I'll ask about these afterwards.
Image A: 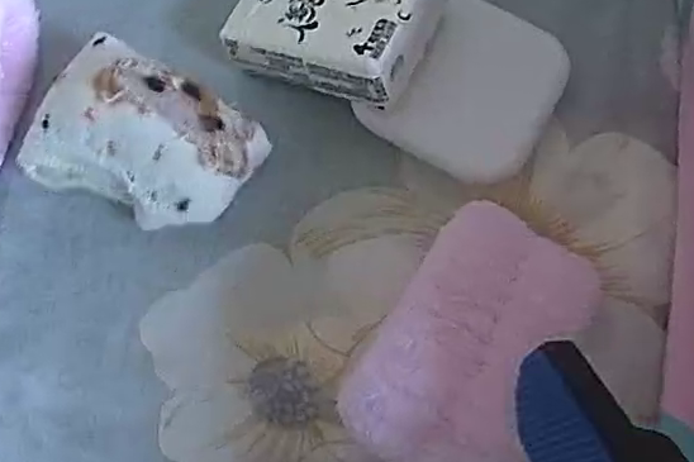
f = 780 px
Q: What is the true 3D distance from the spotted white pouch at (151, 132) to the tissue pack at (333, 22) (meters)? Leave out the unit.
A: 0.064
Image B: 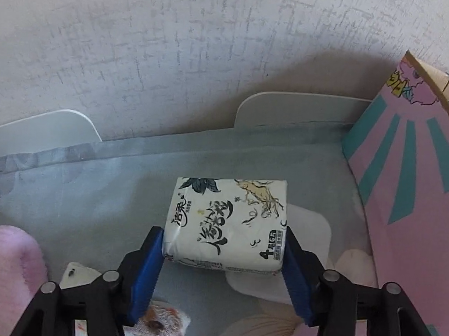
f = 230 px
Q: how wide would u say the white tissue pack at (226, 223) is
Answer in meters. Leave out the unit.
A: 0.058
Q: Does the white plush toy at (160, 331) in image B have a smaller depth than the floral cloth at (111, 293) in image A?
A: Yep
